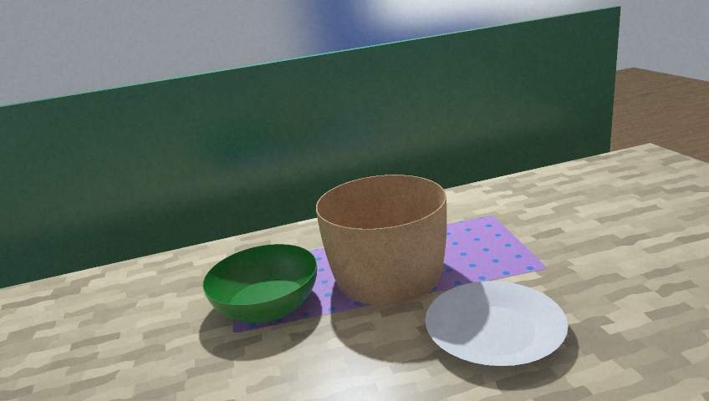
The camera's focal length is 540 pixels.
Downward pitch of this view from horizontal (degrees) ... 24 degrees
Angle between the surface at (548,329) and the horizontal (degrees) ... 26 degrees
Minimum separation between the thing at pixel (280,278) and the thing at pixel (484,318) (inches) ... 8.3 in
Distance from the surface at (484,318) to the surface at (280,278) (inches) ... 16.2 in
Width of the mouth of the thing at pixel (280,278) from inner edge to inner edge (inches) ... 8.2 in
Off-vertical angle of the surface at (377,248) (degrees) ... 2 degrees
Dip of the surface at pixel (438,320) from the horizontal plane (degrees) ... 29 degrees
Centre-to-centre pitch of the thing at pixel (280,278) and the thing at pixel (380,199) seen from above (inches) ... 9.5 in
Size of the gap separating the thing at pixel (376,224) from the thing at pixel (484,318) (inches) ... 1.6 in
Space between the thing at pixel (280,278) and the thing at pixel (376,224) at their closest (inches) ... 0.8 in
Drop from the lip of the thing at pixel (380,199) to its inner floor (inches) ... 6.4 in
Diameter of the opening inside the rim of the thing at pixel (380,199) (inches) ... 9.3 in
